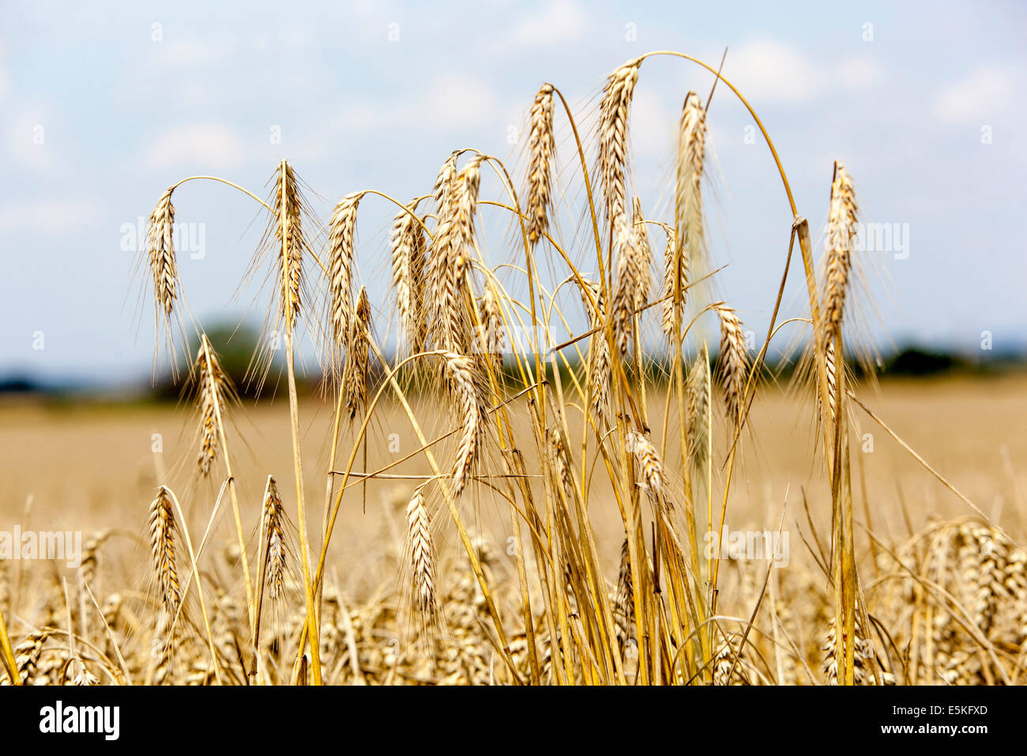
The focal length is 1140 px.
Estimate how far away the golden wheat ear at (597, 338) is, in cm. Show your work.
Opposite edges: (590, 278), (602, 417)
Actual size ≈ 9.9 cm
Size in the image = sqrt((602 - 590)^2 + (417 - 278)^2) = 140 px
Depth = focal length * actual size / size in the image = 1140 * 9.9 / 140 = 80.6 cm
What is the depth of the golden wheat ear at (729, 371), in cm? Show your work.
Opposite edges: (723, 302), (736, 425)
Actual size ≈ 8.9 cm
Size in the image = sqrt((736 - 723)^2 + (425 - 302)^2) = 124 px
Depth = focal length * actual size / size in the image = 1140 * 8.9 / 124 = 81.8 cm
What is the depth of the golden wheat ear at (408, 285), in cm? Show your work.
Opposite edges: (412, 200), (412, 353)
Actual size ≈ 11.1 cm
Size in the image = 353 - 200 = 153 px
Depth = focal length * actual size / size in the image = 1140 * 11.1 / 153 = 82.7 cm
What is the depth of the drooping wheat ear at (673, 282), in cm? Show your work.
Opposite edges: (668, 224), (668, 340)
Actual size ≈ 8.6 cm
Size in the image = 340 - 224 = 116 px
Depth = focal length * actual size / size in the image = 1140 * 8.6 / 116 = 84.5 cm
